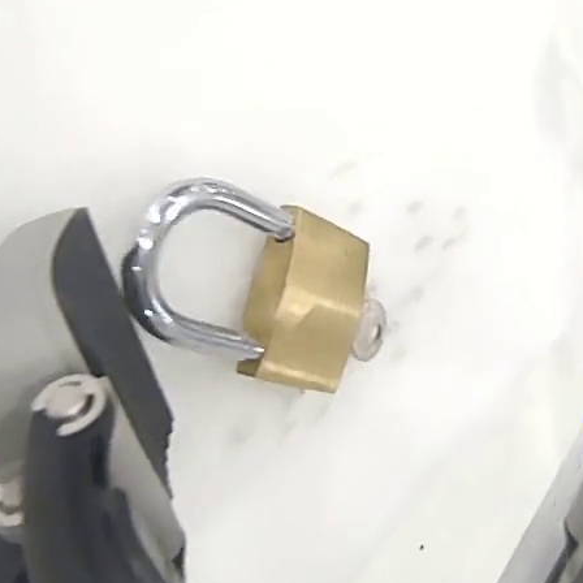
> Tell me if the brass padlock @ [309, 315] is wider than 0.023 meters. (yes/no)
Yes.
